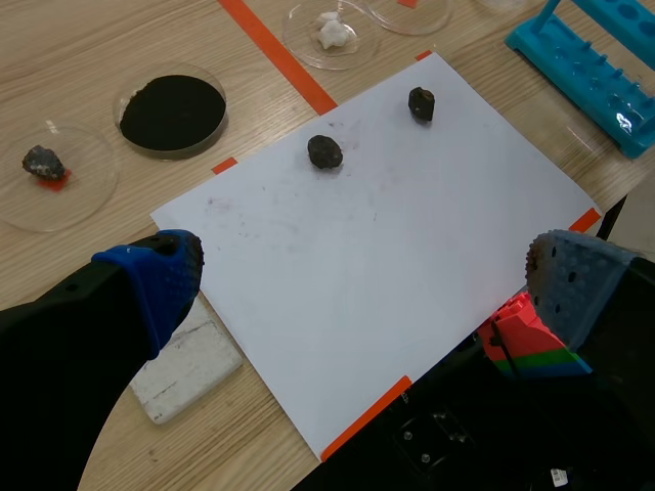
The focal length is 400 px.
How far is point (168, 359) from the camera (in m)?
0.25
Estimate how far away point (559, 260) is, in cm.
9.3
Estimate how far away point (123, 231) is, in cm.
28.9
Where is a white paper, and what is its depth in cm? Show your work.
Position in the image: (346, 276)
Endpoints: (310, 122), (462, 339)
Size in the image = sqrt((462 - 310)^2 + (339 - 122)^2) = 265 px
True size ≈ 21.0 cm
Depth = focal length * true size / size in the image = 400 * 21.0 / 265 = 31.7 cm
